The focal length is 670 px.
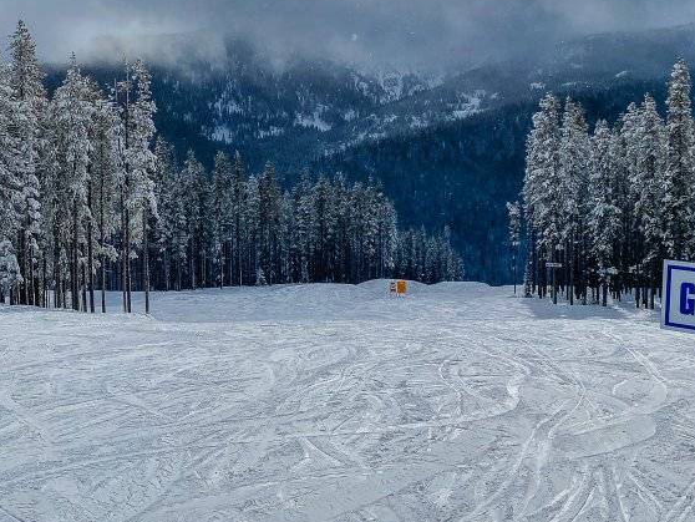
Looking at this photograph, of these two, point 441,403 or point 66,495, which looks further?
point 441,403

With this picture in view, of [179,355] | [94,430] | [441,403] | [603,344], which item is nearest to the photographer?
[94,430]

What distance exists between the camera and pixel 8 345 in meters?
21.3

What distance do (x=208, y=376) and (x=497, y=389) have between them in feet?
24.3

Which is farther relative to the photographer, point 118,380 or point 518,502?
point 118,380

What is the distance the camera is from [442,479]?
1113 centimetres

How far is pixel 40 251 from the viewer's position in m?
46.5

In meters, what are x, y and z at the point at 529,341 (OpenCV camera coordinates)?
(6.74, 2.87, 25.15)

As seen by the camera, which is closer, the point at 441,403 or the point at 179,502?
the point at 179,502

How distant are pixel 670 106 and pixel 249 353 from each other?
1659 inches

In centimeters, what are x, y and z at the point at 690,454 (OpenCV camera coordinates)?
(631, 347, 1275)

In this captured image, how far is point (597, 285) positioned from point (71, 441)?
5652cm

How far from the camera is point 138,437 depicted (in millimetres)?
12845

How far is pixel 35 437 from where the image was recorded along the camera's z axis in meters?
12.8

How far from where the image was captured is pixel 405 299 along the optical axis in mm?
58546

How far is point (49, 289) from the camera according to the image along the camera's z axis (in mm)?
67613

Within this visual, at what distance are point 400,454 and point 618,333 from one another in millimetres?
18706

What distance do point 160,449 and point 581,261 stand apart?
53784 millimetres

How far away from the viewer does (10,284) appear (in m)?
43.1

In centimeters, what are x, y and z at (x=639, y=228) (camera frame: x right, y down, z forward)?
(2562, -302, 5852)

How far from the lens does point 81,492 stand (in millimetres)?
10320

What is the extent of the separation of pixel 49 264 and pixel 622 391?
4622cm

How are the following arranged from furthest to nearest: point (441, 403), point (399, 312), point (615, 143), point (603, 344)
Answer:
point (615, 143) > point (399, 312) > point (603, 344) > point (441, 403)
